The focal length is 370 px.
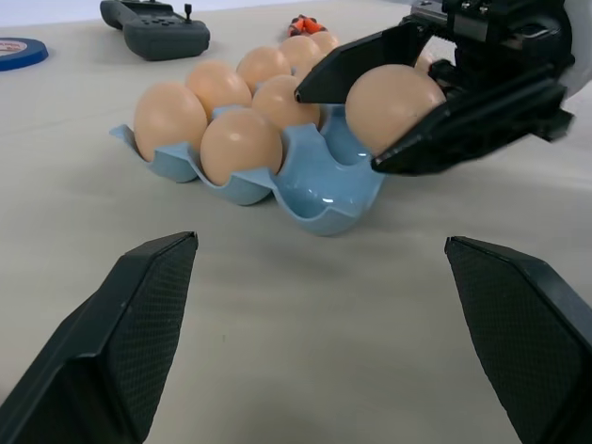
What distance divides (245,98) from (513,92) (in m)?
0.14

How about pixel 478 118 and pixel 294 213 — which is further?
pixel 294 213

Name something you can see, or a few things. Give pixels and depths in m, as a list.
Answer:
- egg carton (320, 189): 0.195 m

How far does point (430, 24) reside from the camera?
0.18m

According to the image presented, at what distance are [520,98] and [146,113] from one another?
178 mm

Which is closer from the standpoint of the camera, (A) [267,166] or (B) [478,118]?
(B) [478,118]

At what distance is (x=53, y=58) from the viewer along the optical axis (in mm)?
439

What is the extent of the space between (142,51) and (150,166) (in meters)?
0.28

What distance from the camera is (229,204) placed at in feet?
0.74

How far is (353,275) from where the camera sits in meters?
0.17

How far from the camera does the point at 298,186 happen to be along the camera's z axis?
0.20 metres

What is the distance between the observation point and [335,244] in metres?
0.20

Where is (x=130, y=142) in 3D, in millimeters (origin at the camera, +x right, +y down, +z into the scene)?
(-95, -46, 211)

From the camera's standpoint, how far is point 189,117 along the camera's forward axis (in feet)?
0.66

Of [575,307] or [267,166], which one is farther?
[267,166]

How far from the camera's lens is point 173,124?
0.20 metres

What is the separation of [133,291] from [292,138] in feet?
0.47

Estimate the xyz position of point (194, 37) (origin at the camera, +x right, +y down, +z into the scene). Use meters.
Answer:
(-0.122, -0.223, 0.441)
